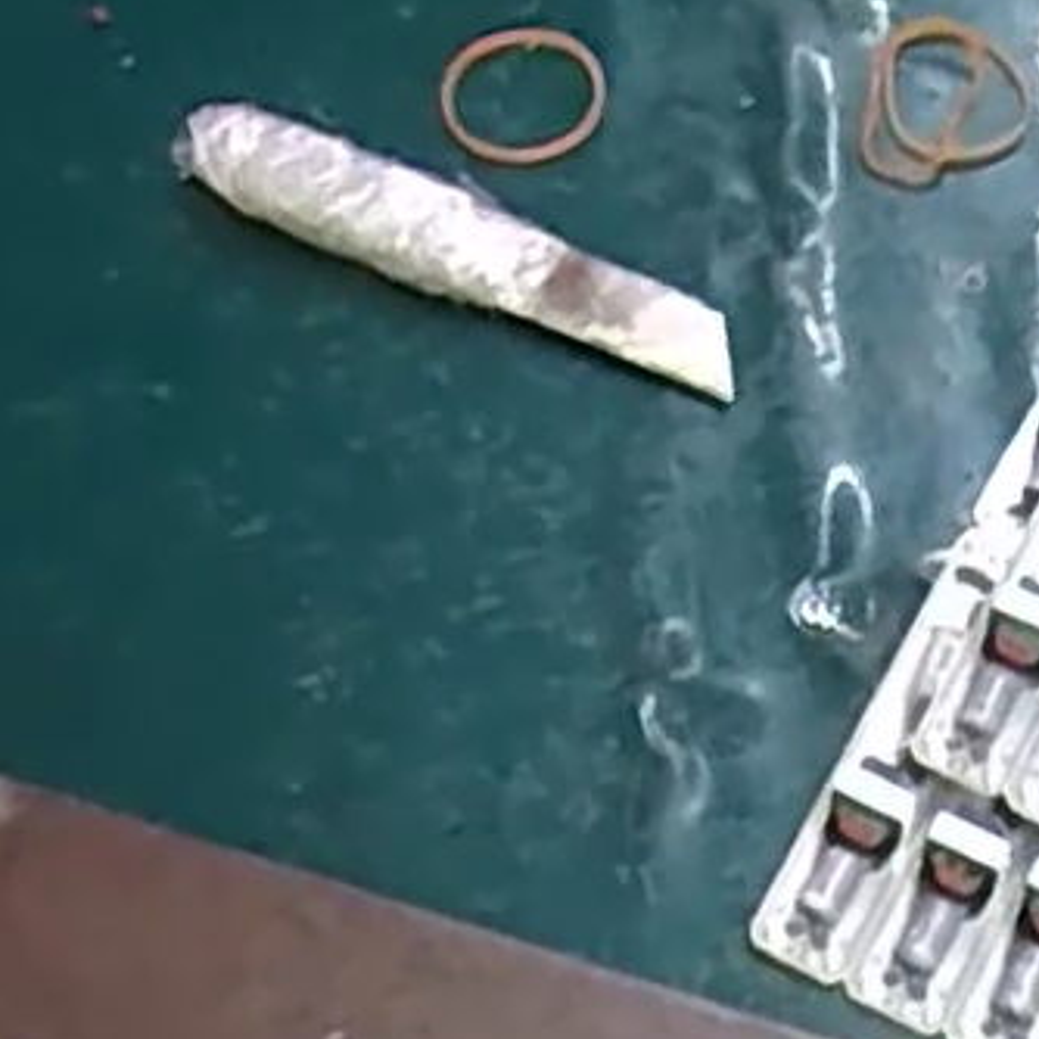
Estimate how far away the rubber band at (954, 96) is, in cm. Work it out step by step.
Edges: (927, 16), (926, 190)
True size ~ 3.1 cm
Size in pixels = sqrt((927 - 926)**2 + (190 - 16)**2) = 174 px
Focal length ~ 1980 px
Depth = focal length * true size / size in pixels = 1980 * 3.1 / 174 = 35.3 cm
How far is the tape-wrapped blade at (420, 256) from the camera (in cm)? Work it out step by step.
Edges: (179, 132), (731, 362)
True size ~ 10.2 cm
Size in pixels = sqrt((731 - 179)**2 + (362 - 132)**2) = 598 px
Depth = focal length * true size / size in pixels = 1980 * 10.2 / 598 = 33.8 cm
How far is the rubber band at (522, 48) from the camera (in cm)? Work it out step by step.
Edges: (436, 97), (608, 97)
True size ~ 3.1 cm
Size in pixels = 608 - 436 = 172 px
Depth = focal length * true size / size in pixels = 1980 * 3.1 / 172 = 35.7 cm
